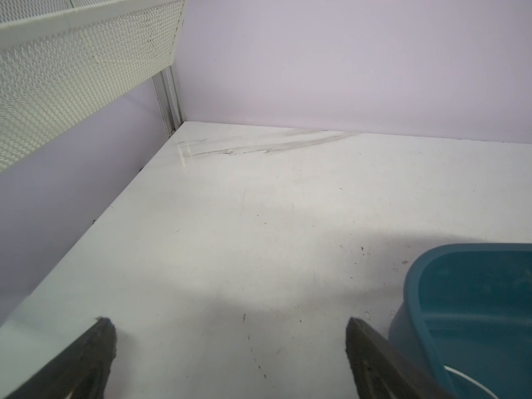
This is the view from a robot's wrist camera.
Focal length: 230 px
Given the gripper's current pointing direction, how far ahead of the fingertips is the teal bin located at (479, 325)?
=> 4.5 cm
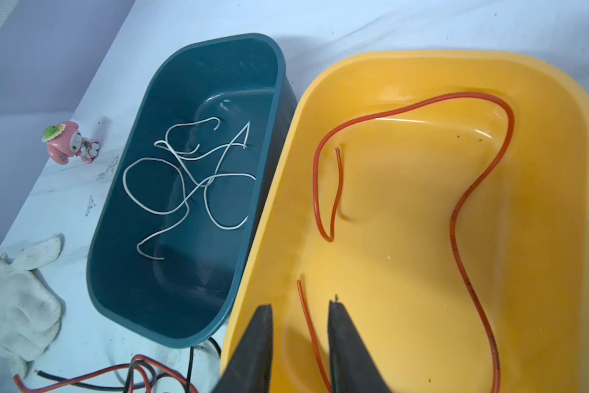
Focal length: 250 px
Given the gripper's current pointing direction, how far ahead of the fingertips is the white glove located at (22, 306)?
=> 15.2 cm
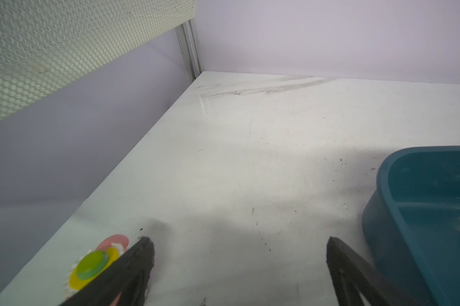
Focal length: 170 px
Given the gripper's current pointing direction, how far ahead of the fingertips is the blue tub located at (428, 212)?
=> 5.7 cm
